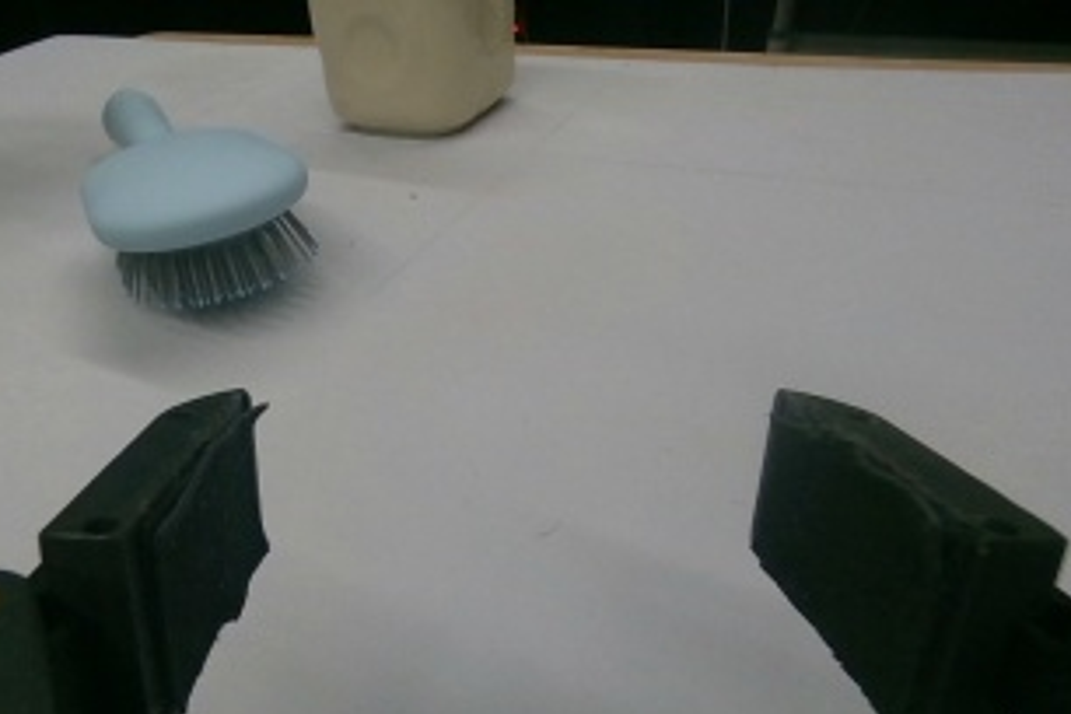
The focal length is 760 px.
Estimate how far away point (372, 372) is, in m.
0.223
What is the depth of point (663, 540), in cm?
16.5
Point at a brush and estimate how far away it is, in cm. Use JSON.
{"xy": [194, 194], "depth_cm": 22.0}
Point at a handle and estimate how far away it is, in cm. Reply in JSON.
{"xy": [141, 110], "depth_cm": 34.2}
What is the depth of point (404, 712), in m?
0.139
